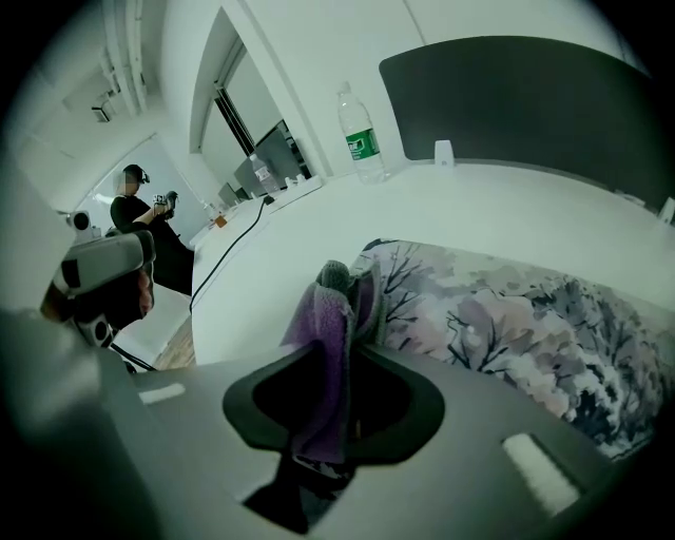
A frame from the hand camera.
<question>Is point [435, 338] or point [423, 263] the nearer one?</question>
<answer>point [435, 338]</answer>
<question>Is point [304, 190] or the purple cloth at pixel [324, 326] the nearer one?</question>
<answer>the purple cloth at pixel [324, 326]</answer>
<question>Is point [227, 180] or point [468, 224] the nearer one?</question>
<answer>point [468, 224]</answer>
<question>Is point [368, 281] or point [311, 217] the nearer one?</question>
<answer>point [368, 281]</answer>
